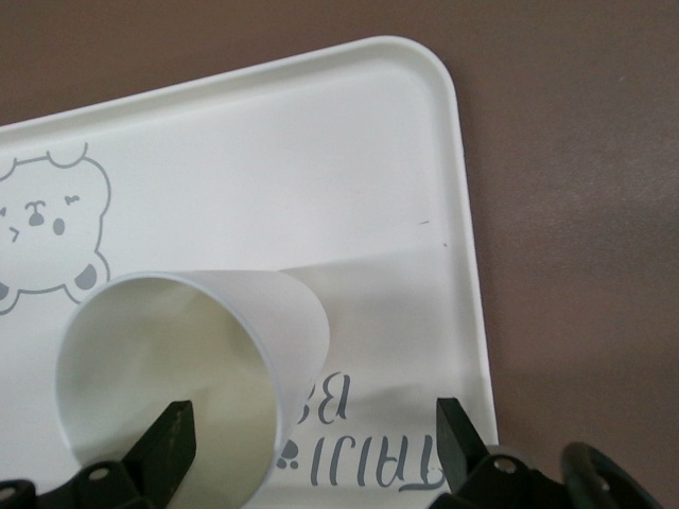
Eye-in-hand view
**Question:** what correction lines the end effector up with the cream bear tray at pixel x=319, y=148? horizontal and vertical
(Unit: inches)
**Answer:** 0.0 right, 4.2 up

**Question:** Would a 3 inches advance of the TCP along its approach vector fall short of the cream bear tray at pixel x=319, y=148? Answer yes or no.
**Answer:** no

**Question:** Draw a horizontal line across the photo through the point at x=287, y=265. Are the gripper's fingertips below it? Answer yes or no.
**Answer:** yes

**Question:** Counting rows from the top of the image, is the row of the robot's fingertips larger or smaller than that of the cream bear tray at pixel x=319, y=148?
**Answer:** larger

